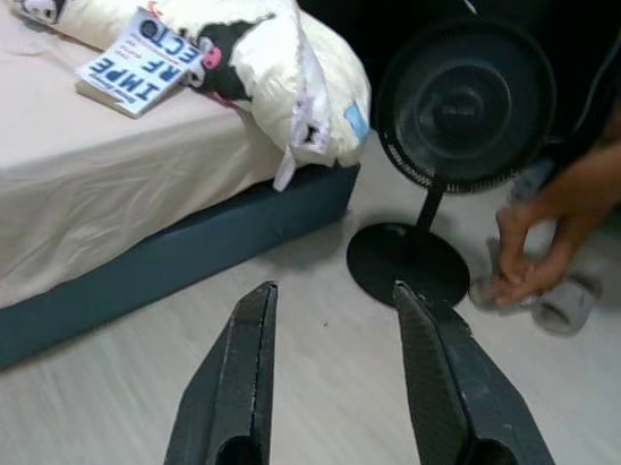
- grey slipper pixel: (x=559, y=302)
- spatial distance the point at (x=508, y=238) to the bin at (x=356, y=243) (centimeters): not in the image
